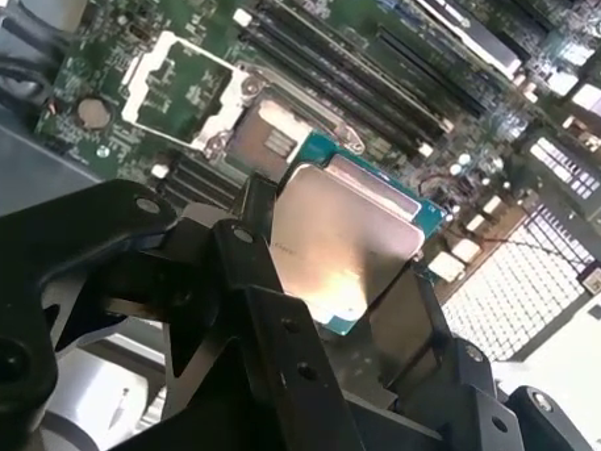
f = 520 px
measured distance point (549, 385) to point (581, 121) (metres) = 0.30
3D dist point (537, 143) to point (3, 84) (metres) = 0.37
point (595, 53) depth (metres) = 0.34
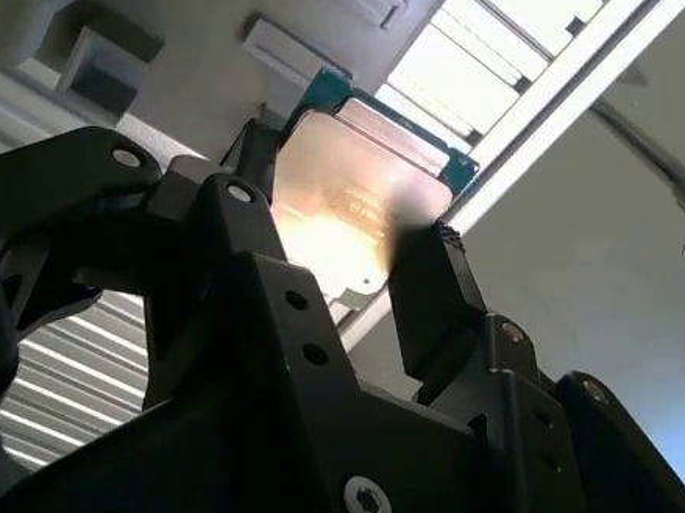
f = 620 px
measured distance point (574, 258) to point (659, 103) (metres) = 0.40
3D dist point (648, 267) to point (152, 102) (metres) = 1.43
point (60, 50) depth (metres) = 0.31
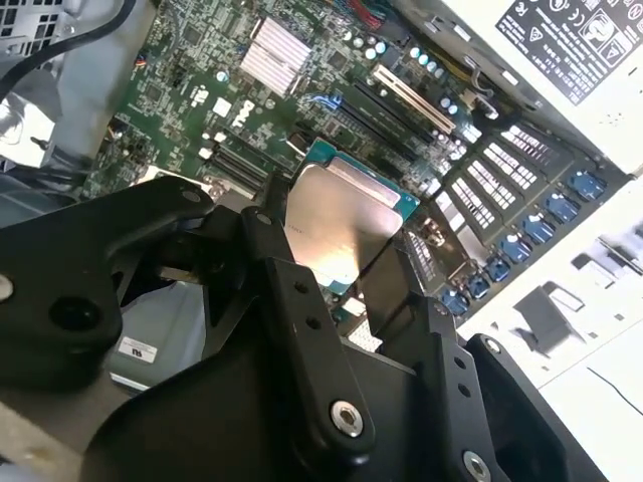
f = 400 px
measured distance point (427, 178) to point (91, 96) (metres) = 0.32
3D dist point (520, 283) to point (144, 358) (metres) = 0.31
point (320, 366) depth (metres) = 0.07
